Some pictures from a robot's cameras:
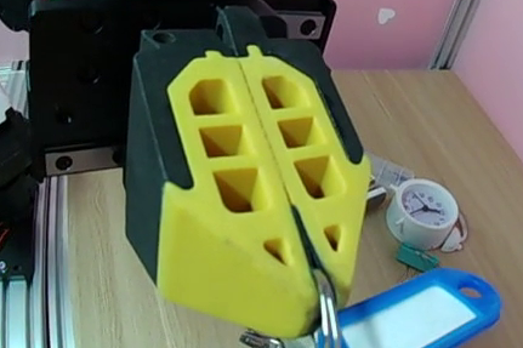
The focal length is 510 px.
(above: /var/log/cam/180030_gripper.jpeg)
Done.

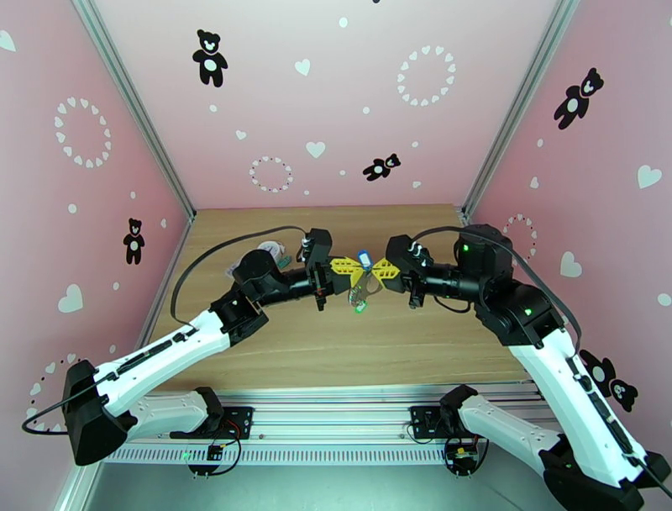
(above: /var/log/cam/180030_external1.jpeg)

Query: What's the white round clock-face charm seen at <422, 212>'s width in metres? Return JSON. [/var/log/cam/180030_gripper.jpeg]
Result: {"result_m": 0.083}
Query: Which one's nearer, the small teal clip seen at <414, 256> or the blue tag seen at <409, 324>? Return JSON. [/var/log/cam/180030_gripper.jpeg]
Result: {"result": "blue tag"}
